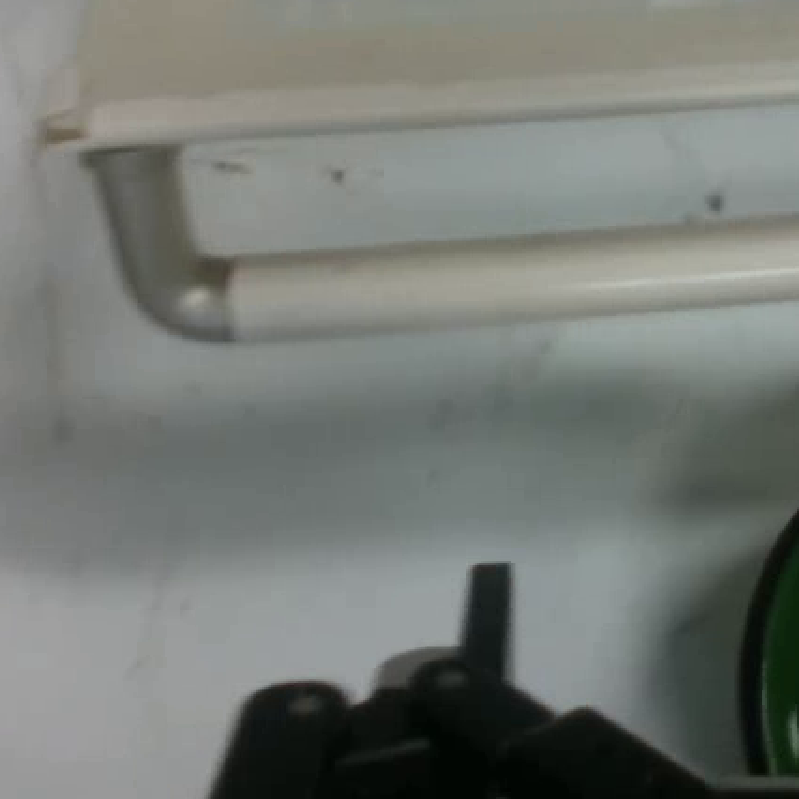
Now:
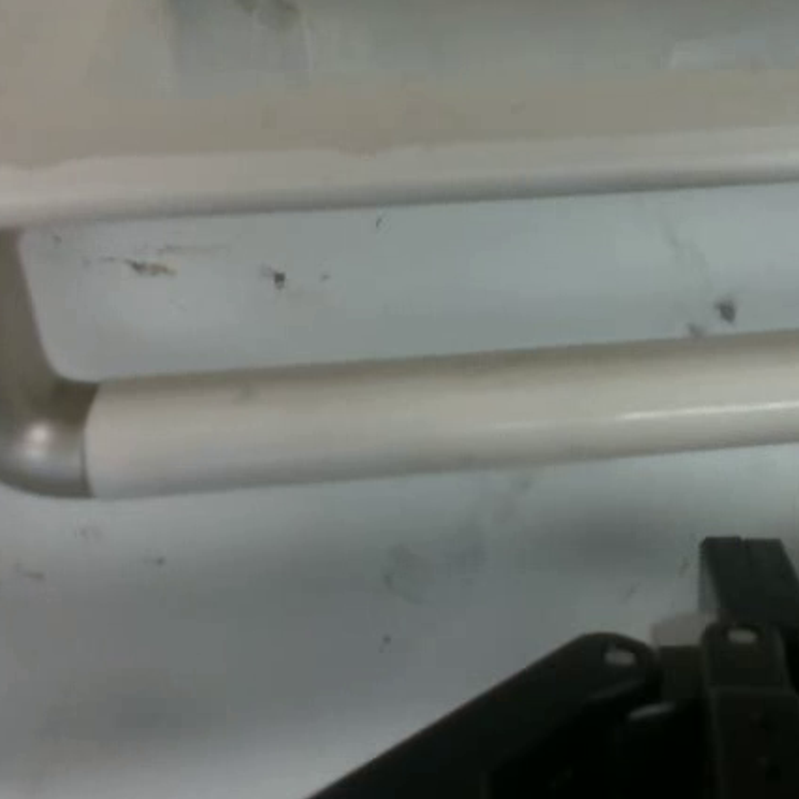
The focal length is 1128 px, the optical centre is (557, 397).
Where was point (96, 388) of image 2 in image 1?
[232, 262]
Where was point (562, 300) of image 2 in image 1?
[575, 194]
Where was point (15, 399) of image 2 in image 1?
[180, 270]
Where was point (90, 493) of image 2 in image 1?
[233, 339]
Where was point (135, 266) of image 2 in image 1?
[218, 165]
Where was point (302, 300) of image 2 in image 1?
[357, 194]
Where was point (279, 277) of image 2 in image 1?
[338, 175]
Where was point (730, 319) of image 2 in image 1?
[718, 209]
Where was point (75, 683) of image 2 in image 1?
[192, 502]
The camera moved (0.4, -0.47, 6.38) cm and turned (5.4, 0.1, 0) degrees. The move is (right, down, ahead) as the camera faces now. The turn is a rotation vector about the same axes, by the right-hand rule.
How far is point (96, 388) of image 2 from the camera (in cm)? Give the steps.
Same point in image 1: (232, 262)
Lens distortion: small
With the camera's turn undone = (232, 262) rotated by (-5.4, -0.1, 0) degrees = (232, 369)
Disparity in x = 232 - 96 = 136 px
Pixels from centre = 232 - 557 = -325 px
Depth = (focal length * move right - pixels from centre * move ahead) / disparity = (1128 * 0.4 - (-325) * 6.38) / 136 = (451.2 - (-2073.5)) / 136 = 2524.7 / 136 = 18.6 cm
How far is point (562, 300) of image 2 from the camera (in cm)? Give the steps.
Same point in image 1: (575, 194)
Lens distortion: small
With the camera's turn undone = (575, 194) rotated by (-5.4, -0.1, 0) degrees = (573, 302)
Disparity in x = 573 - 562 = 11 px
Pixels from centre = 573 - 557 = 16 px
Depth = (focal length * move right - pixels from centre * move ahead) / disparity = (1128 * 0.4 - 16 * 6.38) / 11 = (451.2 - 102.08) / 11 = 349.12 / 11 = 31.7 cm
